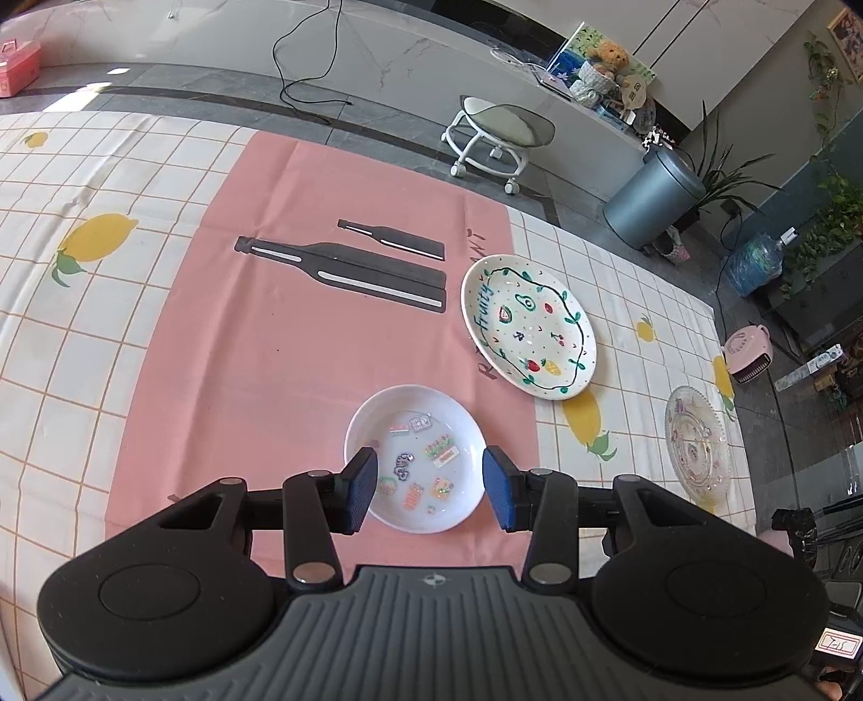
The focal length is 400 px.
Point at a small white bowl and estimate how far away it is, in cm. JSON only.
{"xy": [418, 453], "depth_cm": 25.2}
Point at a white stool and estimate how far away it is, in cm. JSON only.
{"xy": [498, 135], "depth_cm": 101.4}
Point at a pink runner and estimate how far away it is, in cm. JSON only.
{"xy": [269, 351], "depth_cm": 24.4}
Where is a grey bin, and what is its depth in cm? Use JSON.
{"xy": [653, 199], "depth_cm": 121.0}
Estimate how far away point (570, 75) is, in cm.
116.7
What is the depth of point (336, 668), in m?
0.039
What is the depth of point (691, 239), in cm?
174.5
